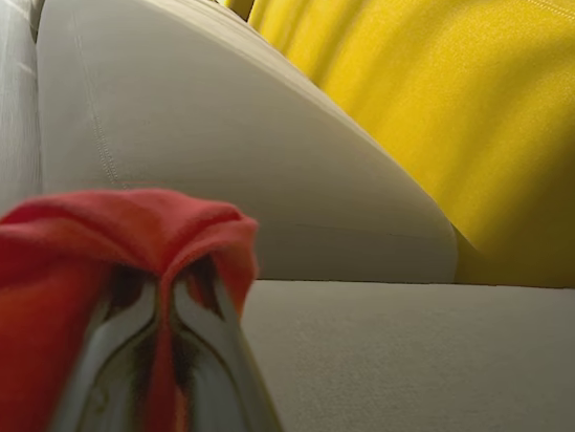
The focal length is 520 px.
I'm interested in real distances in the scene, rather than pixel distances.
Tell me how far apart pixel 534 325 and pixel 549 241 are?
173 millimetres

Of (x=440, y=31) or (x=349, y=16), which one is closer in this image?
(x=440, y=31)

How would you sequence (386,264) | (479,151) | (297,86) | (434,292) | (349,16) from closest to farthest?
(434,292), (386,264), (479,151), (297,86), (349,16)

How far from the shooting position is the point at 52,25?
40.38 inches

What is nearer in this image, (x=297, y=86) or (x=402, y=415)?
(x=402, y=415)

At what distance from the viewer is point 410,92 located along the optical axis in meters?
0.887

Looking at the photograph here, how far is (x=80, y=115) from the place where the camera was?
2.165 ft

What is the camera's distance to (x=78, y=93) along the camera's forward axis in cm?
70.5

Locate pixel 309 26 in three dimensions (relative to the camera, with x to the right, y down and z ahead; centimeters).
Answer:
(5.1, -42.0, 117.2)

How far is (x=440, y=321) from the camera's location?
0.511 meters

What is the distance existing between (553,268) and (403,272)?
187 mm

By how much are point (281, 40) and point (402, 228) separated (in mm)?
759

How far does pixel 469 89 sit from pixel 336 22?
394 millimetres

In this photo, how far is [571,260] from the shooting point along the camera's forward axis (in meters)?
0.718

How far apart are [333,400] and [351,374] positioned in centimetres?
3.2

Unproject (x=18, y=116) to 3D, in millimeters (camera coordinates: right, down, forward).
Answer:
(-636, -231, 1135)

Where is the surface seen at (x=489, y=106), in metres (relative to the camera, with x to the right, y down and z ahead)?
(0.262, -0.148, 0.762)

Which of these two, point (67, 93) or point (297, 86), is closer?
point (67, 93)

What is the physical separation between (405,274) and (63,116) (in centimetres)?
49.8

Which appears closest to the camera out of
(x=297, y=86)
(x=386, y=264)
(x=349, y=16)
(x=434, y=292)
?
(x=434, y=292)

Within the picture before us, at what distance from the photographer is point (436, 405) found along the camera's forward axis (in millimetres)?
413

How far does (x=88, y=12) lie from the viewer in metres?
0.927

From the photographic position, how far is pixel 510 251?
2.373ft
